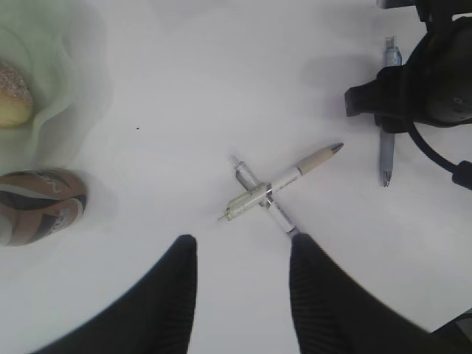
The gap from the gripper tips to the bread is around 28.4 centimetres.
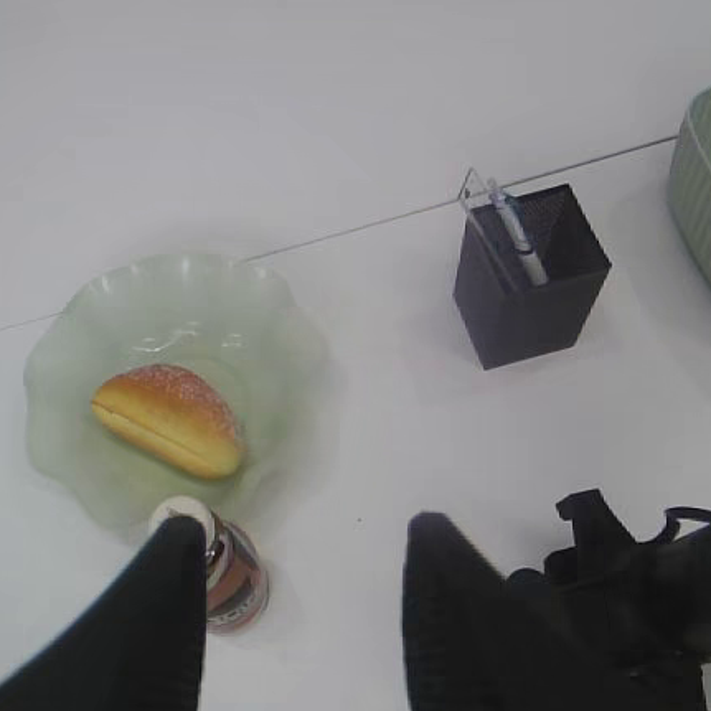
The gap from the gripper tips to the bread is around 43.9 centimetres.
